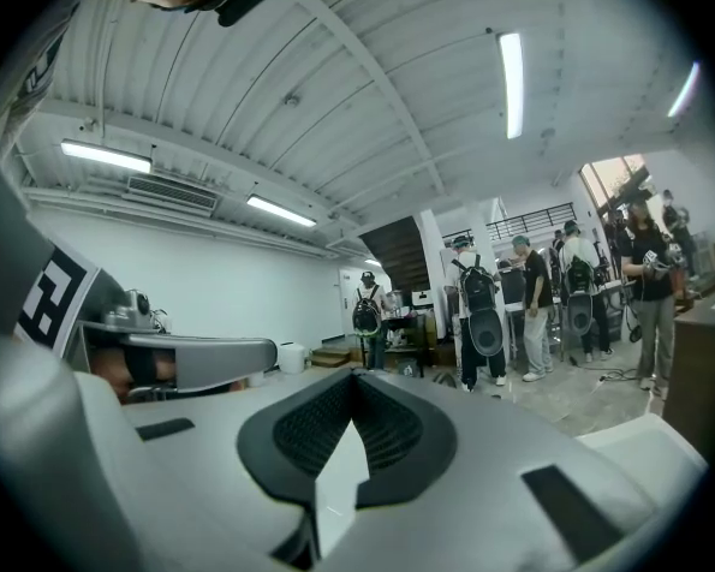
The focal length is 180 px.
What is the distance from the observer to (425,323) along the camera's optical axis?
287.0cm

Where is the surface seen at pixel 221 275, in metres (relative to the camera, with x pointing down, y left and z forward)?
(-0.149, 2.310, 2.632)

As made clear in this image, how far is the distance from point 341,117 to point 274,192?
1.476 metres

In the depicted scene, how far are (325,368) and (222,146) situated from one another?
3.607 meters

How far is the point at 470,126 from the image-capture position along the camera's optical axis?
1439mm

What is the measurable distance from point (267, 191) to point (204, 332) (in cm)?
236.9

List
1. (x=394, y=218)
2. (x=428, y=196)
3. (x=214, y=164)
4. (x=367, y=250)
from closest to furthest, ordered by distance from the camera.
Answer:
1. (x=214, y=164)
2. (x=428, y=196)
3. (x=394, y=218)
4. (x=367, y=250)

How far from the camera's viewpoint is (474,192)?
2.331 metres

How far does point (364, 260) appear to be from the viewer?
520.5cm

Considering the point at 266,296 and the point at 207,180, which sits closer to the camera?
the point at 207,180

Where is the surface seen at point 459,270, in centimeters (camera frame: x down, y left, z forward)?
(-14.5, -105.3, 173.5)

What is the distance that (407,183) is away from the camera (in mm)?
2504

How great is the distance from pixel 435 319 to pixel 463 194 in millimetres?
2058

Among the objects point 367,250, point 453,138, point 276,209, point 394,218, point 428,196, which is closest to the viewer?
point 453,138

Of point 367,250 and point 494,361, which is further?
point 367,250

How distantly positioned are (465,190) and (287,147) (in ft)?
8.481

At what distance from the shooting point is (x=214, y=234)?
250.5 centimetres

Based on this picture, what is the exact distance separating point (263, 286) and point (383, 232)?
2.728 m

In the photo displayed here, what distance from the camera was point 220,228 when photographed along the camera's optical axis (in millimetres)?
2309

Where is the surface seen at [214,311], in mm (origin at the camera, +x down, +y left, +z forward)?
(449, 2302, 2452)

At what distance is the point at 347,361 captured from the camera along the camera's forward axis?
3423mm

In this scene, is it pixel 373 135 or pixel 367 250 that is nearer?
pixel 373 135

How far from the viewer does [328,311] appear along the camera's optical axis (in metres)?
4.595
